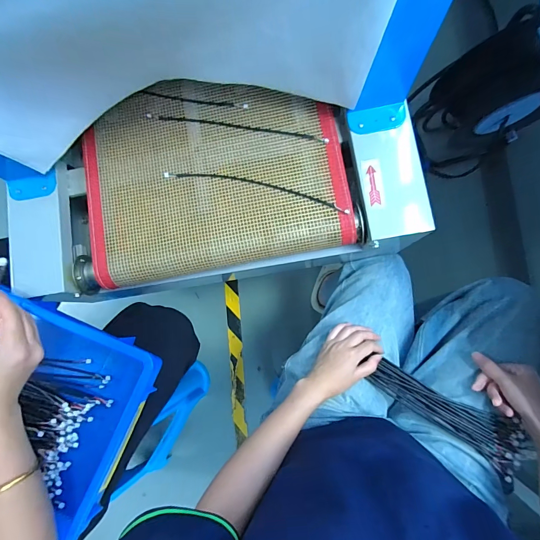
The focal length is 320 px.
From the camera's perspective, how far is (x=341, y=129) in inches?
19.26

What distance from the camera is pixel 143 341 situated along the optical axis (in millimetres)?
572

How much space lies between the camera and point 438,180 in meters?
1.02

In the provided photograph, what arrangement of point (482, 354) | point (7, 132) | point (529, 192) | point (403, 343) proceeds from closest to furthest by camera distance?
point (7, 132)
point (482, 354)
point (403, 343)
point (529, 192)

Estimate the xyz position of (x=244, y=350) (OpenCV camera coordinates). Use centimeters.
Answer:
(-8.2, 25.3, 101.8)

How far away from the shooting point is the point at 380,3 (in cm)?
30.1

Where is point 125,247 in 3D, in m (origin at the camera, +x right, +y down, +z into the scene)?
(-0.220, -0.034, 0.489)

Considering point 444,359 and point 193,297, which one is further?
point 193,297

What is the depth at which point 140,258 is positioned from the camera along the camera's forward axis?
49.6 cm

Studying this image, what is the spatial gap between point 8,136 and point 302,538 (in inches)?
21.64

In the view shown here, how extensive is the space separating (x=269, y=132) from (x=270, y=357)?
70.3 cm

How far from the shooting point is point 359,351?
0.48 m

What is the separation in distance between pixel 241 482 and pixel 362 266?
401 millimetres

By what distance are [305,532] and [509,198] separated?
44.32 inches

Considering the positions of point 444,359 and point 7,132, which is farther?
point 444,359

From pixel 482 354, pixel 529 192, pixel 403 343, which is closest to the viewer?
pixel 482 354

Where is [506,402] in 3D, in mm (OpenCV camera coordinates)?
(308, 173, 421)

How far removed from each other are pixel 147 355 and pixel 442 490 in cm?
36.9

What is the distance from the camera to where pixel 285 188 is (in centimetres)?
47.1

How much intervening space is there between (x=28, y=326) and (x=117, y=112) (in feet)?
1.15

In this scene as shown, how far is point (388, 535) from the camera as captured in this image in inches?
9.73

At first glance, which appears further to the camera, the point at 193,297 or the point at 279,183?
the point at 193,297

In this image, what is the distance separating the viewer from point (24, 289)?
1.560 ft
